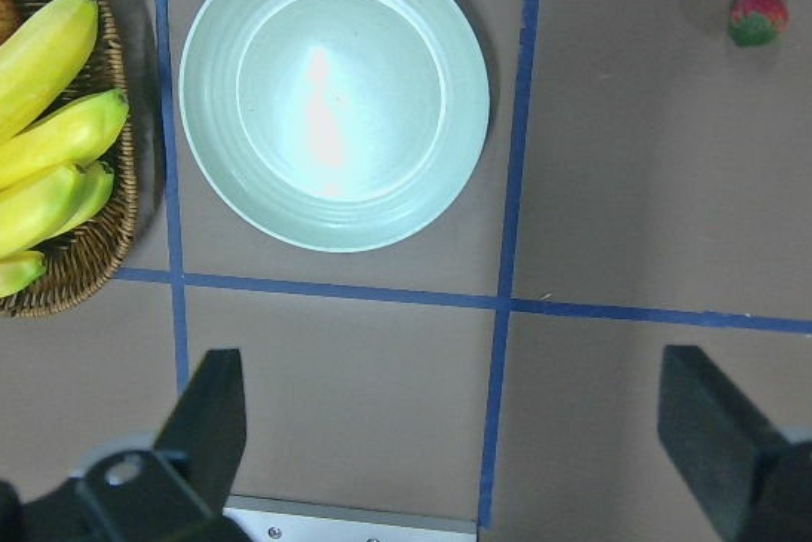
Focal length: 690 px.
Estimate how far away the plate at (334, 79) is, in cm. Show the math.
Actual size ≈ 19.5 cm
Edges: (186, 45), (482, 144)
Apparent size = √((482 − 186)² + (144 − 45)²) = 312 px
Depth = focal length × actual size ÷ apparent size = 690 × 19.5 ÷ 312 = 43.1 cm
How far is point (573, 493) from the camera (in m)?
0.529
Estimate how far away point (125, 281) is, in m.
0.513
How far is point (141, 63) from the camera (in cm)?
46.5
